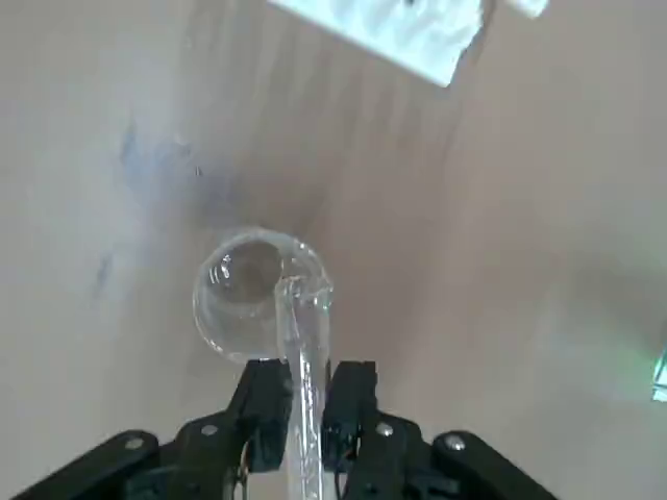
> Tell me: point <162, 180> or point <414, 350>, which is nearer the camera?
point <162, 180>
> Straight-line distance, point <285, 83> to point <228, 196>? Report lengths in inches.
4 inches
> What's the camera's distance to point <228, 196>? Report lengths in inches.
12 inches
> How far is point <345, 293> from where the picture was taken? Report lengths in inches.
14 inches
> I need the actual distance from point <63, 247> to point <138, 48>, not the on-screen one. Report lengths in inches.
6 inches
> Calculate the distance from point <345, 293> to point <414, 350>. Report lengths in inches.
4 inches
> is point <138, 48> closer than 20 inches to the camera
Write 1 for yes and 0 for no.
1
